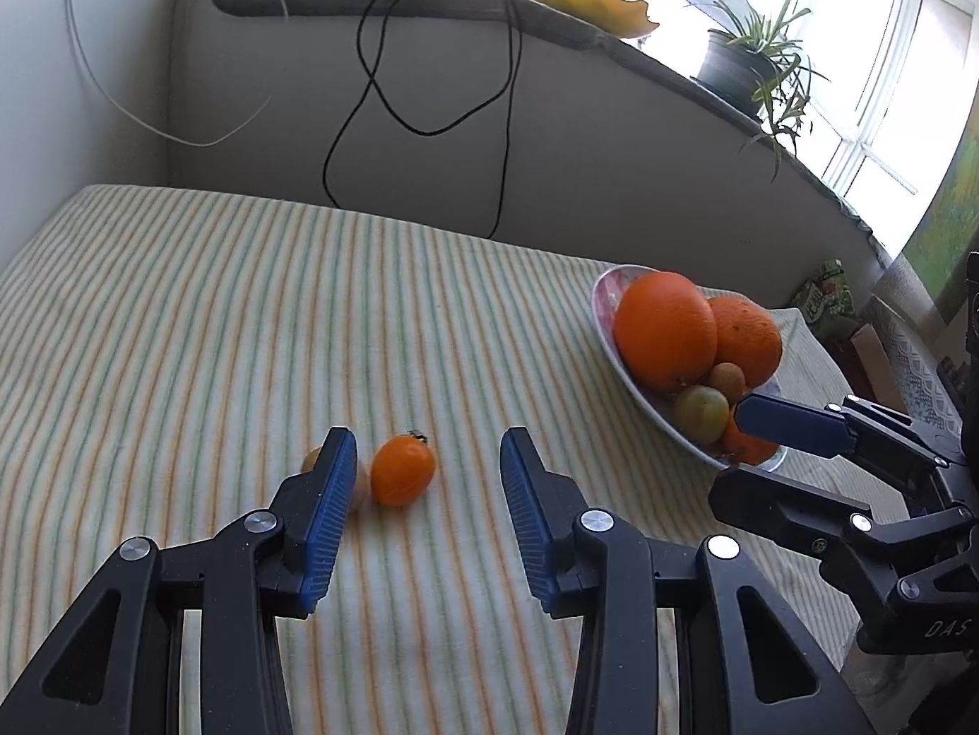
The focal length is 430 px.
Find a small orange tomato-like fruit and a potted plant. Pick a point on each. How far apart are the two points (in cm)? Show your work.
Small orange tomato-like fruit: at (403, 465), depth ≈ 16.1 cm
Potted plant: at (756, 66), depth ≈ 38.3 cm
Gap across the image ≈ 61.7 cm
Depth gap = 38.3 − 16.1 = 22.2 cm
Straight-line distance = √(gap across the image² + depth gap²) = √(61.7² + 22.2²) = 65.6 cm
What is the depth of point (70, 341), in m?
0.164
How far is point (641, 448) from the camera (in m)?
0.217
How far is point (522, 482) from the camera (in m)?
0.094
